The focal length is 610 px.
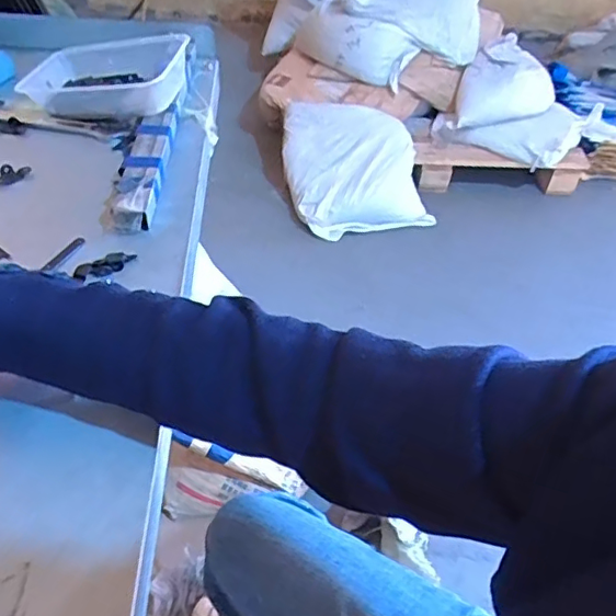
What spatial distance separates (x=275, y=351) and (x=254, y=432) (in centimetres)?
4.8

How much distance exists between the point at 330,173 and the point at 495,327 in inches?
27.78

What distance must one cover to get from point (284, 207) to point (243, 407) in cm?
168.8

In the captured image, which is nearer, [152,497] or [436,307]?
[152,497]

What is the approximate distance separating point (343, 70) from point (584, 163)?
3.050 ft

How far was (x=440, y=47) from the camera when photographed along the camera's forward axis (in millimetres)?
2060

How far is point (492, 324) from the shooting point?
1877 mm

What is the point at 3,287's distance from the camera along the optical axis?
36.0cm

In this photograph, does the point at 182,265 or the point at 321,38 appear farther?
the point at 321,38

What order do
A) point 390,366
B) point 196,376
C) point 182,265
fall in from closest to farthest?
point 390,366 < point 196,376 < point 182,265

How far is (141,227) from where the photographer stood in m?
0.513

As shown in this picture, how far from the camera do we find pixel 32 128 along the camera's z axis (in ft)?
2.049

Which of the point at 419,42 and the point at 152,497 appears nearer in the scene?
the point at 152,497

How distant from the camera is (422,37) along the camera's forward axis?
204.2 centimetres

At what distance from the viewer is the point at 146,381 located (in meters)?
0.343

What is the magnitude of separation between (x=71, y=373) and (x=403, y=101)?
6.376ft

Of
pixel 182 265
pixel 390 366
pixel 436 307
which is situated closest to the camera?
pixel 390 366

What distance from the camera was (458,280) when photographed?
194.4 cm

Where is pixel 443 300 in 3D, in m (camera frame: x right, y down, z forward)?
(0.423, -0.021, 1.901)

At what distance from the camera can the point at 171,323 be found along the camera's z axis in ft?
1.093

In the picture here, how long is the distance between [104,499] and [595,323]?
5.755 ft

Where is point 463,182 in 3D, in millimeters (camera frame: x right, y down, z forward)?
(521, -420, 2064)

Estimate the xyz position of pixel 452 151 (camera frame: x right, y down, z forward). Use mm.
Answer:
(484, -523, 2069)
